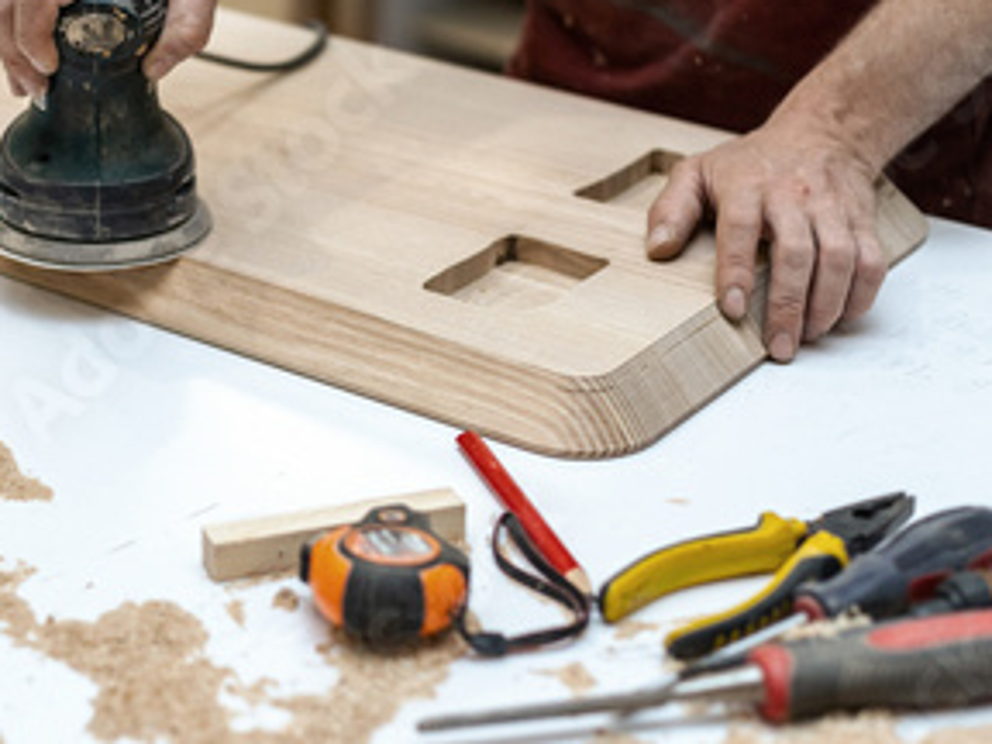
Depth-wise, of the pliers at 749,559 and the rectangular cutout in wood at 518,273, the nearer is the pliers.
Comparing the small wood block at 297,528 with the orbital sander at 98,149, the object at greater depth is the orbital sander.
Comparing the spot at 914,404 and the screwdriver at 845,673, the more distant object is the spot at 914,404.
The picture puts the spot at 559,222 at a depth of 1.34 meters.
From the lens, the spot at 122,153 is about 1.30 meters away.
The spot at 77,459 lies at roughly 1.19 meters from the camera.
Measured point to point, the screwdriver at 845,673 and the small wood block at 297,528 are 0.22 meters apart.
